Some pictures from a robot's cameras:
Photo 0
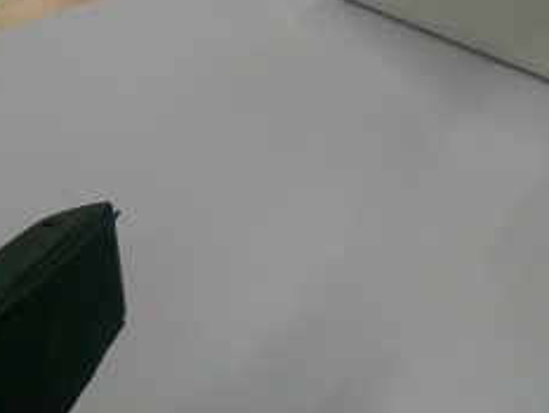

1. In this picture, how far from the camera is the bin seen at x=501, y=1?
Roughly 33.2cm.
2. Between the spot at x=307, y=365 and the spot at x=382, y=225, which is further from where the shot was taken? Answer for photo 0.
My answer is the spot at x=382, y=225.
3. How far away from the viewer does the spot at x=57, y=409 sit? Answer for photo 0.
Roughly 7.6cm.
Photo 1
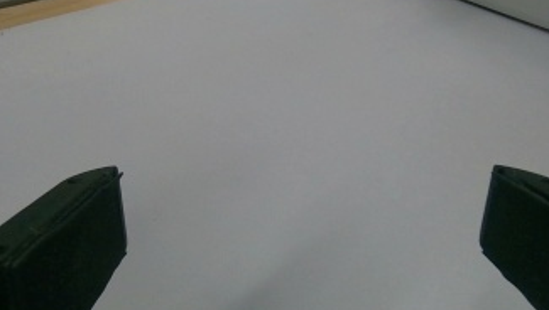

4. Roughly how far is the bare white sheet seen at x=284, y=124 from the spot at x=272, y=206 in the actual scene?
6.6cm or so.
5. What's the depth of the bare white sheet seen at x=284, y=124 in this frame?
Roughly 23.4cm from the viewpoint.
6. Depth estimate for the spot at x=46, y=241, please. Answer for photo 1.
It's 6.0cm away.
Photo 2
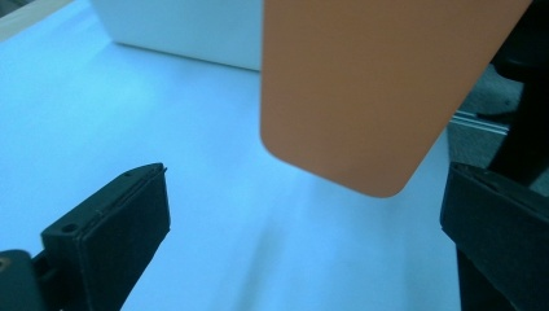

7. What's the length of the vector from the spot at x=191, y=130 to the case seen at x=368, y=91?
It's about 18.5cm.
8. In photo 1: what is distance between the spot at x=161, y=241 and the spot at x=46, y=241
roughly 11.3cm
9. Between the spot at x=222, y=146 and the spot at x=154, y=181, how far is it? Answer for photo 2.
Looks like 16.3cm.
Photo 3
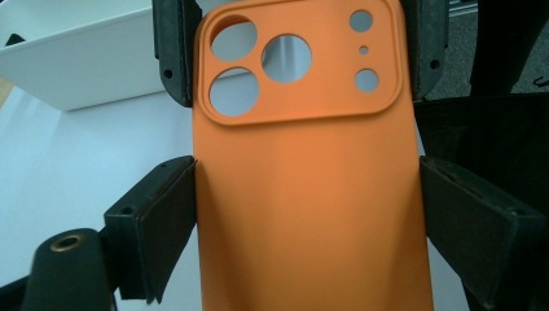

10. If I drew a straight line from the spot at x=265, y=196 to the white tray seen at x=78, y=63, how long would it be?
Around 26.9cm, point to point.
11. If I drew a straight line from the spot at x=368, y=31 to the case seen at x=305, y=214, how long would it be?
Close to 6.6cm.
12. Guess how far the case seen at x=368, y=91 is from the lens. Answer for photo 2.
10.6cm, roughly.
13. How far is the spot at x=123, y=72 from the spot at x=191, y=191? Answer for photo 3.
That's roughly 24.2cm.
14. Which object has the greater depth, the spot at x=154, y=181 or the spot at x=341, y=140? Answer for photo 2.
The spot at x=341, y=140, I'd say.
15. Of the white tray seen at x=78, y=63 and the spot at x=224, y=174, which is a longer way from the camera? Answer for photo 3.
The white tray seen at x=78, y=63 sits farther back.
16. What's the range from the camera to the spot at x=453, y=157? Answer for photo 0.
The spot at x=453, y=157 sits about 28.5cm away.
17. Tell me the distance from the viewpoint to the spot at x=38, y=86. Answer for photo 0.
Maybe 32.3cm.
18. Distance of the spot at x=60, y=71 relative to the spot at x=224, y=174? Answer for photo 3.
Approximately 27.4cm.
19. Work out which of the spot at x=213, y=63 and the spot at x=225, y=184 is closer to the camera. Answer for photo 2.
The spot at x=225, y=184, I think.
